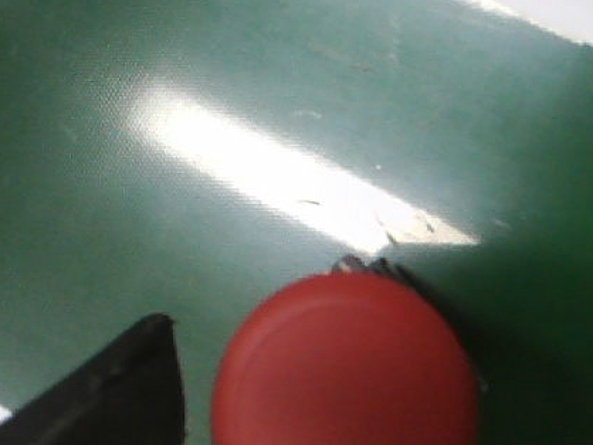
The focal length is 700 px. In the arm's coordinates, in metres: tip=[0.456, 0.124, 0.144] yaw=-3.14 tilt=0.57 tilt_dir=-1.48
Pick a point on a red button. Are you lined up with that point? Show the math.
Red button: at (345, 401)
Spot straight below the gripper: (417, 362)
Offset right in the picture ≈ -0.009 m
Offset up in the picture ≈ -0.005 m
Picture right, in the arm's axes = (cos(yaw), sin(yaw)) = (cos(-3.14), sin(-3.14)) = (-1.000, -0.002)
Picture up, in the arm's axes = (-sin(yaw), cos(yaw)) = (0.002, -1.000)
Move = offset right × picture right + offset up × picture up = -0.009 × (-1.000, -0.002) + (-0.005) × (0.002, -1.000) = (0.009, 0.005) m
Target = tip + move = (0.456, 0.124) + (0.009, 0.005) = (0.465, 0.129) m
Distance to move = √(0.009² + 0.005²) = 0.010 m
Lined up (within 0.02 m)? 0.010 < 0.02, so yes
